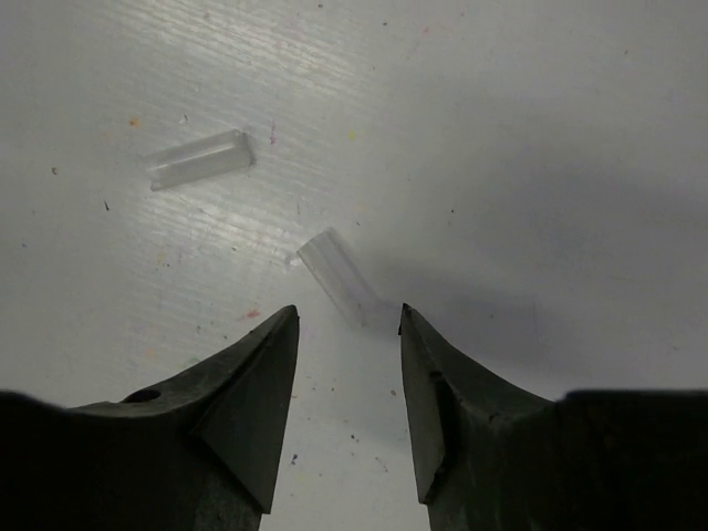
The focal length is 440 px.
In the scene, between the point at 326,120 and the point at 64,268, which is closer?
the point at 326,120

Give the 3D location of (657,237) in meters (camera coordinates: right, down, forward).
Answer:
(0.115, -0.010, 0.168)

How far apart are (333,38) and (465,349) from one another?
5.33 inches

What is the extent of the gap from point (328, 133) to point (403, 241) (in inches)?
2.05

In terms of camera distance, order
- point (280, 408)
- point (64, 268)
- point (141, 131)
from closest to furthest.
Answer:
point (280, 408)
point (141, 131)
point (64, 268)

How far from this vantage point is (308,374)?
20.0cm

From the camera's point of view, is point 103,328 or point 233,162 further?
point 103,328

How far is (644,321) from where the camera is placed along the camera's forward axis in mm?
178

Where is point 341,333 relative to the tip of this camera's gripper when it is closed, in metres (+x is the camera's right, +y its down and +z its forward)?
(-0.004, 0.012, 0.043)

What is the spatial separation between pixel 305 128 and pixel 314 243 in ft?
0.151

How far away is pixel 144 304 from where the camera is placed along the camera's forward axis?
0.198 metres

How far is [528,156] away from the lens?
164 millimetres

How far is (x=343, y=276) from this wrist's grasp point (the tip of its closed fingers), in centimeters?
3.8

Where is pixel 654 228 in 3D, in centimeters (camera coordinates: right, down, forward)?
(11.3, -1.4, 16.7)

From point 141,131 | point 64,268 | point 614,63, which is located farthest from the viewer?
point 64,268

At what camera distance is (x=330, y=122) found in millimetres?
168

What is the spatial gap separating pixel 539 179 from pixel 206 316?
0.501 feet

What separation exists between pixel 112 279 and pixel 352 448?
5.39 inches

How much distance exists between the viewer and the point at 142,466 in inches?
2.10

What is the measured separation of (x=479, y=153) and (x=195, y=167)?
11.4cm

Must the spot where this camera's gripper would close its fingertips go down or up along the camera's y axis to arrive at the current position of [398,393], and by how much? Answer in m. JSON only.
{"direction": "down", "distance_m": 0.041}

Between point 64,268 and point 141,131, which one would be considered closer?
point 141,131

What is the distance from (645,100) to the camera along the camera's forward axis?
0.155 m

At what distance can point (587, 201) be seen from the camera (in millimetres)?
167

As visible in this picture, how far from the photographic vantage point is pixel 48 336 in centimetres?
20.8

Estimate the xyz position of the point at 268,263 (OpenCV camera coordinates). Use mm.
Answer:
(-40, 0, 187)

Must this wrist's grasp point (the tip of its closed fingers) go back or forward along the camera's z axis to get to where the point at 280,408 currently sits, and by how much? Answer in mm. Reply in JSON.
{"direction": "back", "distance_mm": 27}
